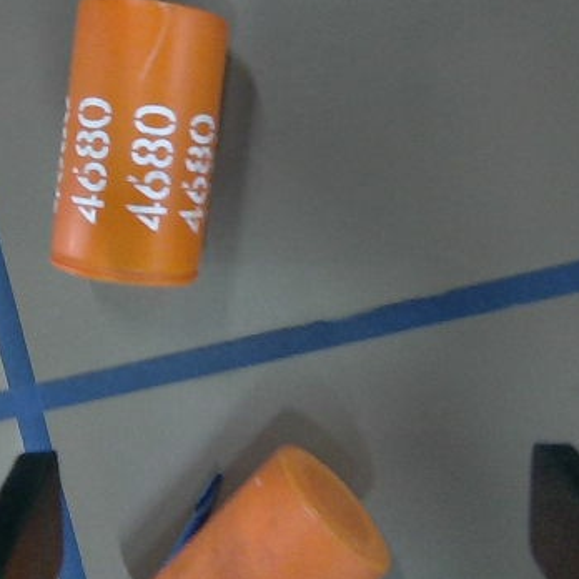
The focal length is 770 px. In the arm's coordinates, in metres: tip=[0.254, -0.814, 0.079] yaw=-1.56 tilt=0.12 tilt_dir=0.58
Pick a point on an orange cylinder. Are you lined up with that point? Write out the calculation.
Orange cylinder: pixel (142, 123)
Where the gripper would land: (288, 354)
Error right in the image ≈ -0.040 m
Error up in the image ≈ 0.076 m
Image right, in the arm's axes = (cos(yaw), sin(yaw)) = (cos(-1.56), sin(-1.56)) = (0.011, -1.000)
Image up, in the arm's axes = (-sin(yaw), cos(yaw)) = (1.000, 0.011)
Move = error right × image right + error up × image up = -0.040 × (0.011, -1.000) + 0.076 × (1.000, 0.011) = (0.076, 0.041) m
Goal = tip + move = (0.254, -0.814) + (0.076, 0.041) = (0.330, -0.773) m
Distance to move = √(0.076² + 0.041²) = 0.086 m
Lined up (within 0.02 m)? 0.086 ≥ 0.02, so no
